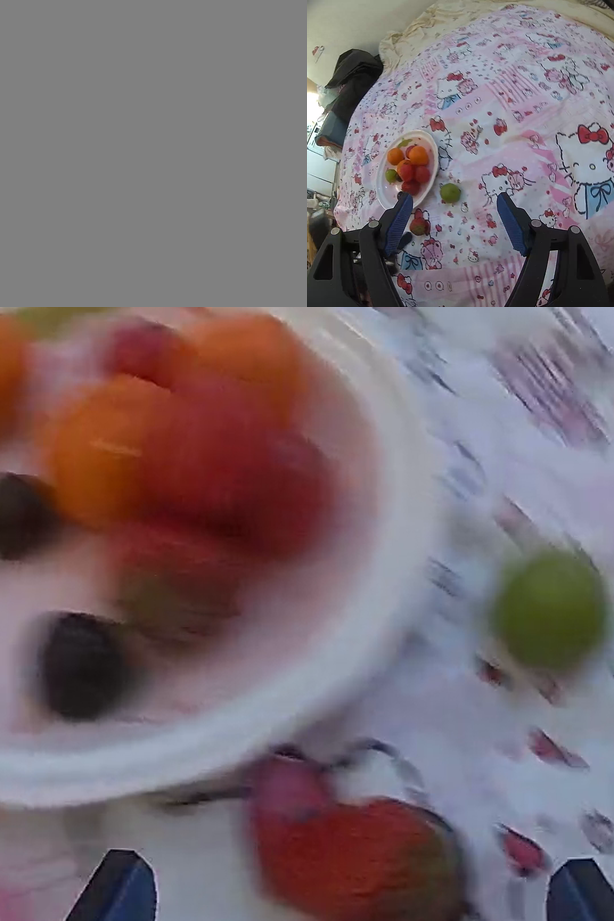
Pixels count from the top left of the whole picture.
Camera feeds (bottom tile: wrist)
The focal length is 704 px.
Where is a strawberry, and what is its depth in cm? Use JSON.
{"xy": [358, 871], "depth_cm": 13.6}
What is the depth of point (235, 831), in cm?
15.4
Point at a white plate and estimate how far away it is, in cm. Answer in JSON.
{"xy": [378, 593], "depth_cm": 16.9}
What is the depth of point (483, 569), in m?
0.192
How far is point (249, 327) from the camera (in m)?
0.180
